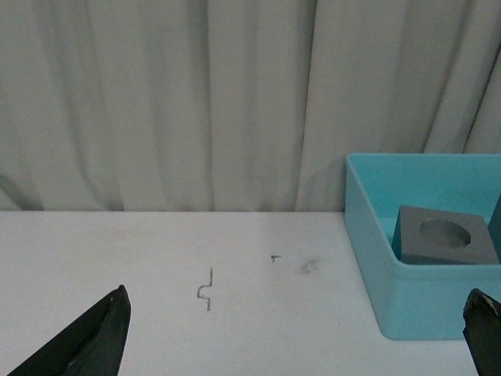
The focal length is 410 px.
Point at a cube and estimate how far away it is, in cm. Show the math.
Position in the image: (429, 236)
Edges: (394, 235), (489, 235)
Size in the image = 489 - 394 = 95 px
Actual size ≈ 9.4 cm
Distance = focal length * actual size / size in the image = 410 * 9.4 / 95 = 40.6 cm
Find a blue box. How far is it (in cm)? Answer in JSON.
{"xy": [418, 299], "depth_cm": 37.5}
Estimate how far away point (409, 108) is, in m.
0.526
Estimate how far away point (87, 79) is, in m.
0.503
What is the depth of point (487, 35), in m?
0.463
